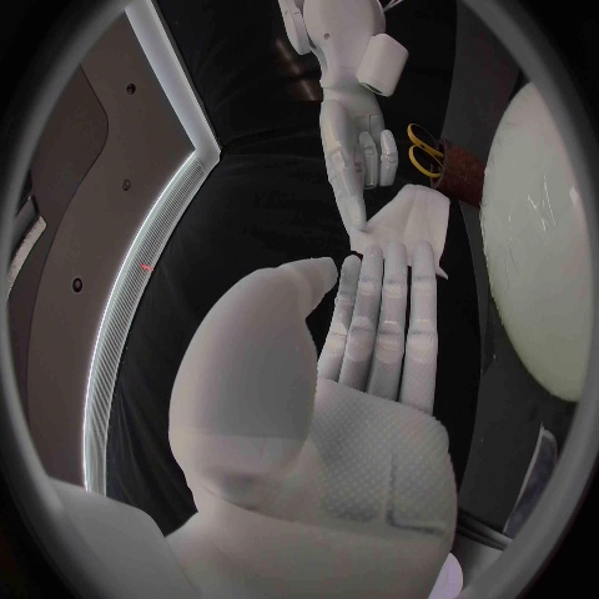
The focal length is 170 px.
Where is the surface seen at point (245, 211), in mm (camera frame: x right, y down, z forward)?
(-315, -396, 869)

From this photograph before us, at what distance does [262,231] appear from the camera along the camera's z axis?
787 mm

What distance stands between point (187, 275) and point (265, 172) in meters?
0.676

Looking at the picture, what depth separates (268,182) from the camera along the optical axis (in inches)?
35.10

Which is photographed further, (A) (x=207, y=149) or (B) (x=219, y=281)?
(A) (x=207, y=149)

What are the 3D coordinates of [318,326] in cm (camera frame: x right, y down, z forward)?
(5.8, 7.1, 57.9)

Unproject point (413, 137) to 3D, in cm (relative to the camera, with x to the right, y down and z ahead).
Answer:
(20.1, -23.4, 21.1)

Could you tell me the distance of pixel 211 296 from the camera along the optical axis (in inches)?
29.50

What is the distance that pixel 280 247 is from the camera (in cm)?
73.1

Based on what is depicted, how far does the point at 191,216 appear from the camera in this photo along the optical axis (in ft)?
3.324

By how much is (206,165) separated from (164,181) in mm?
386

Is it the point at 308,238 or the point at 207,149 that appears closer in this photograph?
the point at 308,238

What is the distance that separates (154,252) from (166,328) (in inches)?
20.26

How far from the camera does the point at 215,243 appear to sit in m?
0.853

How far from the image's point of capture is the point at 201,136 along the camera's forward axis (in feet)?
3.124

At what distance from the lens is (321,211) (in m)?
0.733

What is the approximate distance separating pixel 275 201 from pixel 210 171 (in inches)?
32.30

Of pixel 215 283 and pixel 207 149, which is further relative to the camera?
pixel 207 149

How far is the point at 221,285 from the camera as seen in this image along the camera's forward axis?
0.753 meters

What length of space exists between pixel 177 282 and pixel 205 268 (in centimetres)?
22.6

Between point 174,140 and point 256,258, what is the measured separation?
3.356 ft
